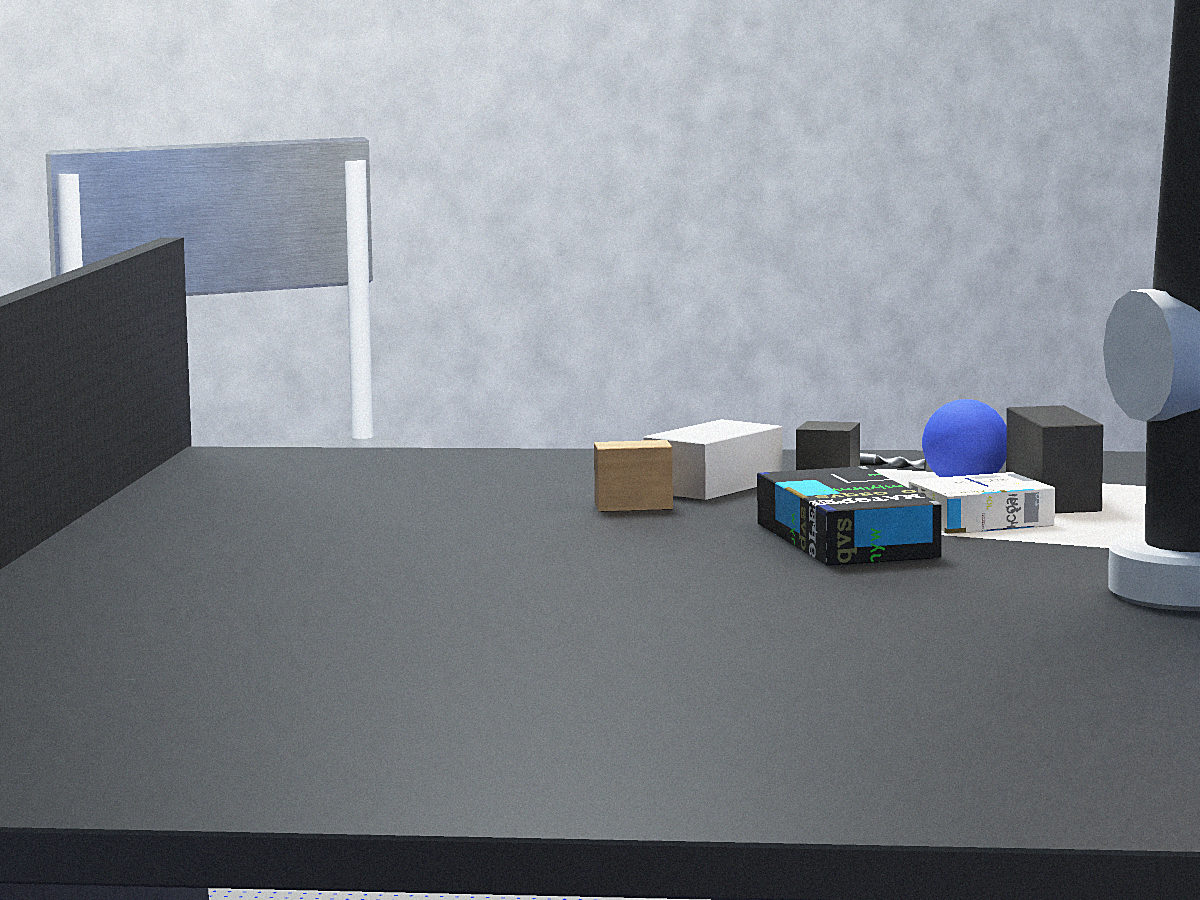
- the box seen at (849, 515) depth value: 2.1 m.
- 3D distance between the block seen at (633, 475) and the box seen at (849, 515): 0.3 m.
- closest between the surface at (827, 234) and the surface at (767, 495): The surface at (767, 495).
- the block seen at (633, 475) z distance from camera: 2.3 m.
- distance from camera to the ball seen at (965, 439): 2.3 m.
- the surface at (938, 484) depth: 2.2 m.
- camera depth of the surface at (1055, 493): 2.3 m.
